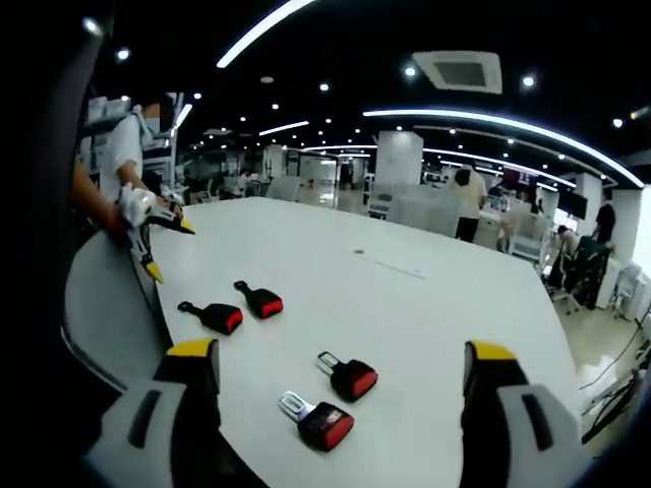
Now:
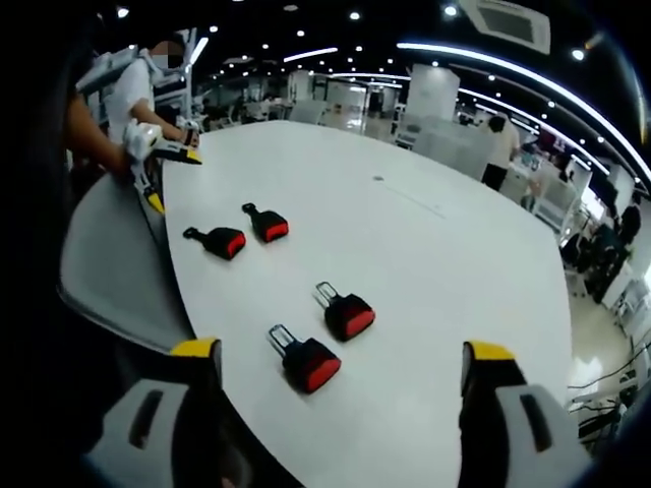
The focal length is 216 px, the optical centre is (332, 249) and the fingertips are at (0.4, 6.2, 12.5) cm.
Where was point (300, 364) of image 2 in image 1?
[315, 425]
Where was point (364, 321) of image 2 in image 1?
[369, 381]
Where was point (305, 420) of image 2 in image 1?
[328, 475]
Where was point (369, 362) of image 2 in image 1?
[379, 419]
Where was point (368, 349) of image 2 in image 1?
[376, 407]
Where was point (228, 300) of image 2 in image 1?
[232, 372]
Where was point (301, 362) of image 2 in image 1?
[317, 423]
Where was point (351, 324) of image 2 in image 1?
[357, 385]
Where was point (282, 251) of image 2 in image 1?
[279, 326]
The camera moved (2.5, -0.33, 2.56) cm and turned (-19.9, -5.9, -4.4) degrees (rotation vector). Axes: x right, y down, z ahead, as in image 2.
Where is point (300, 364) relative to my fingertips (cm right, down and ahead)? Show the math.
In image 1: (315, 425)
Lens distortion: too large to triangulate
Depth by eye: about 19.3 cm
Right of the camera: about -3.3 cm
Down from the camera: about 11.6 cm
Offset = (right, down, depth) - fingertips = (-3.3, 11.6, 19.3) - (0.4, 6.2, 12.5) = (-3.7, 5.4, 6.8) cm
Is that point where the fingertips would close? no
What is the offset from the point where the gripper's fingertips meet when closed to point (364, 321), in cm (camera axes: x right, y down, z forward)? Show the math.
In image 1: (369, 381)
Lens distortion: too large to triangulate
Depth by eye: about 24.9 cm
Right of the camera: about 3.9 cm
Down from the camera: about 8.8 cm
Offset = (right, down, depth) - fingertips = (3.9, 8.8, 24.9) - (0.4, 6.2, 12.5) = (3.5, 2.6, 12.4) cm
Is that point where the fingertips would close? no
